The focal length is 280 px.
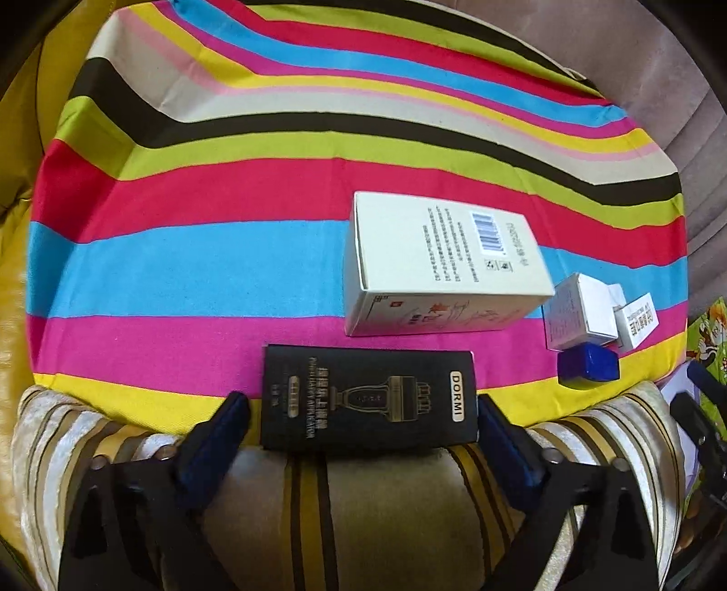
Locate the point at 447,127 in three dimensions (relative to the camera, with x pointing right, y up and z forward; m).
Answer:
(0.096, 0.201, 0.242)

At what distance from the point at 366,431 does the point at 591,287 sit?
0.162 m

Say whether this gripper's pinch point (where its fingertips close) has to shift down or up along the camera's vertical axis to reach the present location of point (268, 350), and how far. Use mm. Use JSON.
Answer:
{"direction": "up", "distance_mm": 22}

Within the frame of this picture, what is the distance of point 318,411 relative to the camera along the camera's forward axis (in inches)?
3.49

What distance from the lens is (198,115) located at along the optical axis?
20.0cm

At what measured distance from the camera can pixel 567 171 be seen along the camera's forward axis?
0.273m

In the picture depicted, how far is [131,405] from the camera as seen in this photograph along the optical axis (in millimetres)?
105

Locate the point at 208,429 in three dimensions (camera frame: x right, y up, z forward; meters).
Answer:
(-0.051, -0.039, 0.079)

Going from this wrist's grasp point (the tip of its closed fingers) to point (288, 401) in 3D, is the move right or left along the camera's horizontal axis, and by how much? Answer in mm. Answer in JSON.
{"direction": "left", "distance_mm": 23}

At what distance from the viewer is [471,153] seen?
227 mm

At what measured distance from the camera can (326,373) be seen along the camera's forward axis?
0.307ft

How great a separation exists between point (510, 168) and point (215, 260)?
0.284 metres

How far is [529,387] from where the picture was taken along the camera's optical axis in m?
0.144

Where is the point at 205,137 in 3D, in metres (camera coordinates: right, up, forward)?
(-0.139, 0.160, 0.188)

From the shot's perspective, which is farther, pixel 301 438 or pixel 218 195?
pixel 218 195

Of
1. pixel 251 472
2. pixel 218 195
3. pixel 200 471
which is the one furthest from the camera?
pixel 218 195

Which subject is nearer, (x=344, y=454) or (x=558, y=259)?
(x=344, y=454)

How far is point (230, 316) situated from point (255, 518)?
0.099m

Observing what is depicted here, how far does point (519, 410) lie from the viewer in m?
0.137

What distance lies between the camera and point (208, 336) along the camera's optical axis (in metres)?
0.129

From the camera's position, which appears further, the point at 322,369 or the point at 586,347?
the point at 586,347

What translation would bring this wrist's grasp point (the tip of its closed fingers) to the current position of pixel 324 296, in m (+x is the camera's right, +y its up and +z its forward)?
(-0.018, 0.044, 0.016)

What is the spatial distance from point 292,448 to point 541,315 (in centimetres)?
17.6

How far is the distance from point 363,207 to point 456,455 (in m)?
0.109

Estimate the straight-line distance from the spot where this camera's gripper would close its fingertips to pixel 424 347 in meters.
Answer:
0.041

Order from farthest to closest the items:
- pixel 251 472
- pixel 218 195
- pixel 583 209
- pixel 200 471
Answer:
pixel 583 209 → pixel 218 195 → pixel 251 472 → pixel 200 471

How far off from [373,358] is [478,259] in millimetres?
60
